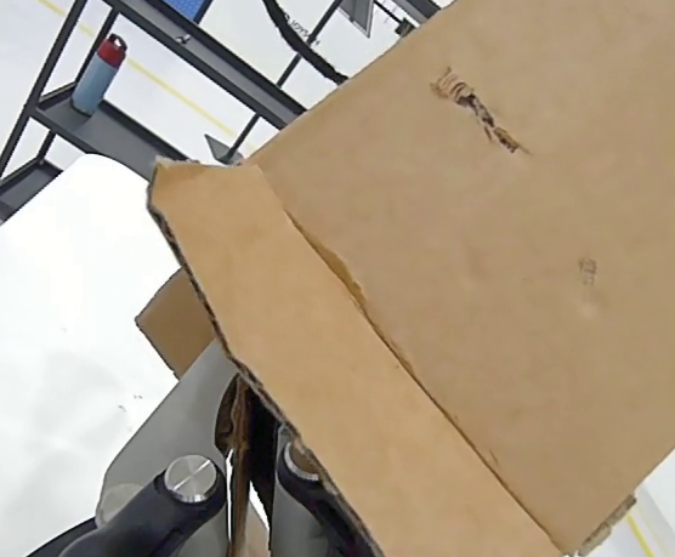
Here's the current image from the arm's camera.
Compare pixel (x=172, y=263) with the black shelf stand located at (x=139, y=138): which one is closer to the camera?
pixel (x=172, y=263)
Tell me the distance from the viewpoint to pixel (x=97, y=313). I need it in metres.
0.438 metres
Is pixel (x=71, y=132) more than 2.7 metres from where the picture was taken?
no
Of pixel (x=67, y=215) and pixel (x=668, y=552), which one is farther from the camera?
pixel (x=668, y=552)
